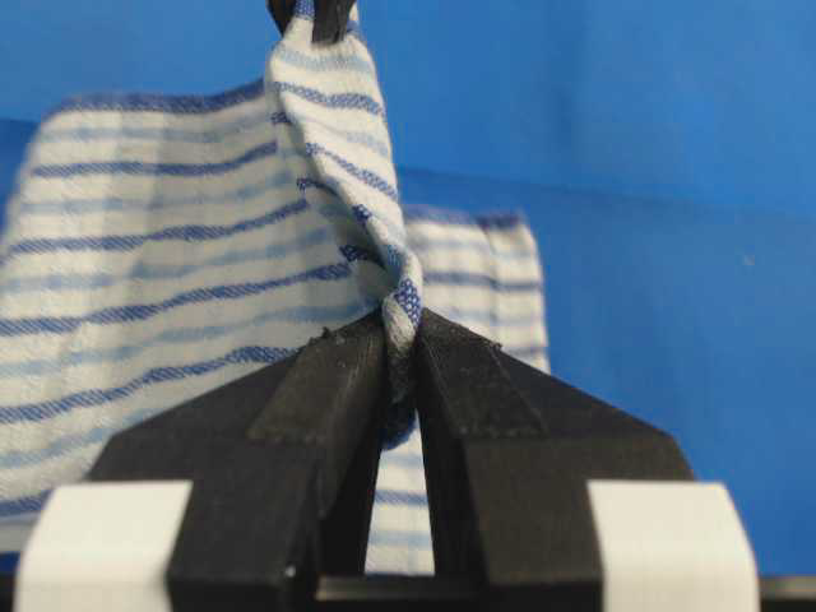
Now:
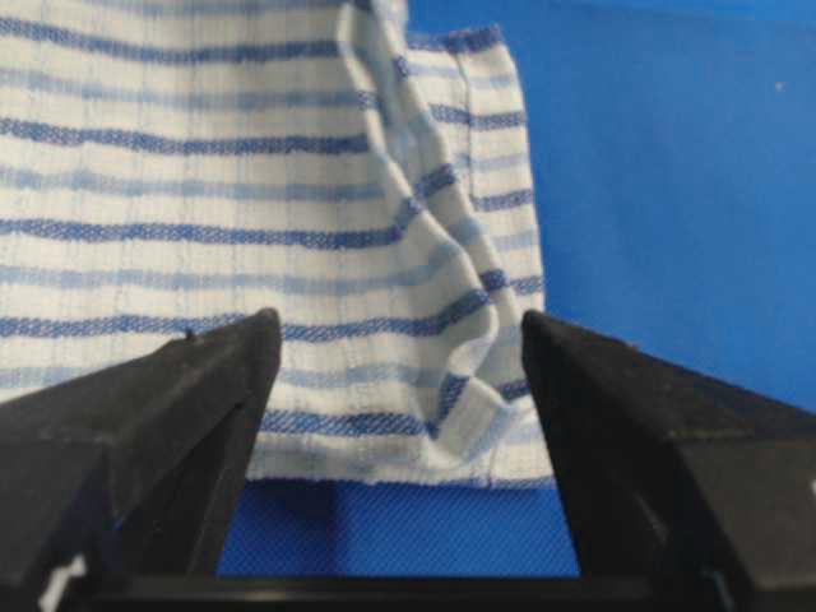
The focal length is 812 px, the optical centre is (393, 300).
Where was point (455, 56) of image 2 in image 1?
[487, 235]
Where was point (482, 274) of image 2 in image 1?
hidden
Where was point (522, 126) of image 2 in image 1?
[538, 293]
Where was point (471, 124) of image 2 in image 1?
[497, 289]
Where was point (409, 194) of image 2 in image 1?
hidden
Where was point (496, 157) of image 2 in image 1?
[517, 318]
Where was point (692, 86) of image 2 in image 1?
[675, 261]
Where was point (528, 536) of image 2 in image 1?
out of view
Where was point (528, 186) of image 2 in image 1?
[542, 342]
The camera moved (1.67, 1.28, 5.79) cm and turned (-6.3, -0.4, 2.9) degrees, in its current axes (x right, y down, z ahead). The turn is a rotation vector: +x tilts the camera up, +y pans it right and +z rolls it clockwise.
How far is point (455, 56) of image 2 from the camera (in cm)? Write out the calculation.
Same point in image 1: (487, 235)
Lens distortion: small
With the camera's turn undone = (487, 235) rotated by (6.3, 0.4, -2.9) degrees = (488, 139)
Disparity in y = 139 - 56 = 83 px
Pixels from centre = 139 - 300 = -161 px
Depth = (focal length * move down - pixels from centre * move ahead) / disparity = (812 * 1.28 - (-161) * 5.79) / 83 = (1039.36 - (-932.19)) / 83 = 1971.55 / 83 = 23.8 cm
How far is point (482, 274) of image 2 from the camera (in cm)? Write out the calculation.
Same point in image 1: hidden, so can't triangulate
Estimated depth ~ 21.5 cm
